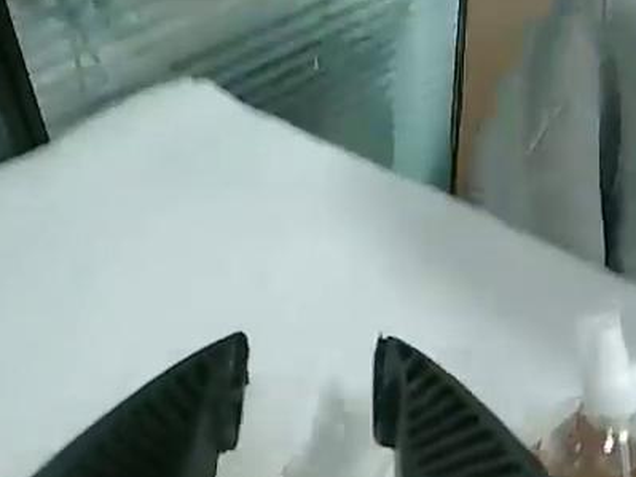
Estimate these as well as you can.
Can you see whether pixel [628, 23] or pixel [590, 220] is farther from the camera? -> pixel [590, 220]
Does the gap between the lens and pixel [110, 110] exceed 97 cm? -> nope
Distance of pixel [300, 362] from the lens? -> 44.3 cm
